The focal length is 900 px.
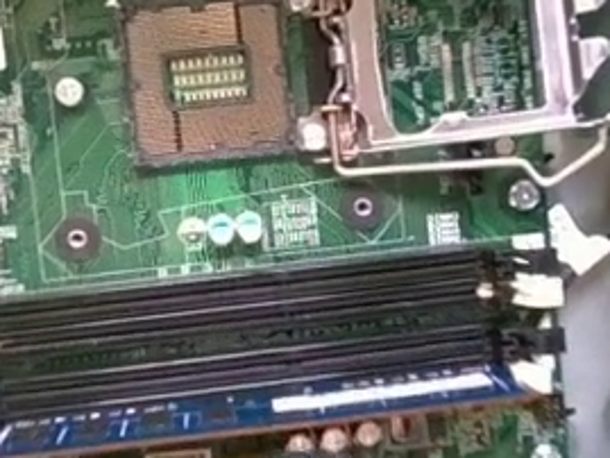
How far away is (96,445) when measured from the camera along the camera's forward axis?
0.208 m

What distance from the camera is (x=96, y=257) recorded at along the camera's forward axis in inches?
9.05

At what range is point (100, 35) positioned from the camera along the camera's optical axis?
0.739 ft

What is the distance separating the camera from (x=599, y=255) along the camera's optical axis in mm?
244

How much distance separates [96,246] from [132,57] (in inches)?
1.94

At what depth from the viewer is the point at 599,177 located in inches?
10.02

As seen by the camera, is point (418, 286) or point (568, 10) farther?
point (418, 286)

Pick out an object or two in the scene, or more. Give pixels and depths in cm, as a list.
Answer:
- ram (268, 395): 22.6 cm
- processor socket (202, 80): 22.8 cm

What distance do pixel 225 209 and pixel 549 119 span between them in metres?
0.083

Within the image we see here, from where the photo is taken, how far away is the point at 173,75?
0.227m

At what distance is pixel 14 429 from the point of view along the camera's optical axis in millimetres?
214

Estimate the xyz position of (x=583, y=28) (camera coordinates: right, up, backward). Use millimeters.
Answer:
(68, 49, -222)

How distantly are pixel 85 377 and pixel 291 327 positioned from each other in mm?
54

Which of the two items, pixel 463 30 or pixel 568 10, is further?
pixel 463 30

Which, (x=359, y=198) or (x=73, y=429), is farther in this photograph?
(x=359, y=198)

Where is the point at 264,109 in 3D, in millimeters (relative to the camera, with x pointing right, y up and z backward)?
(-11, 31, -231)

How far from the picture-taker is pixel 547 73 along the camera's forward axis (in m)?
0.217

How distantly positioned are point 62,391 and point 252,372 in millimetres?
49
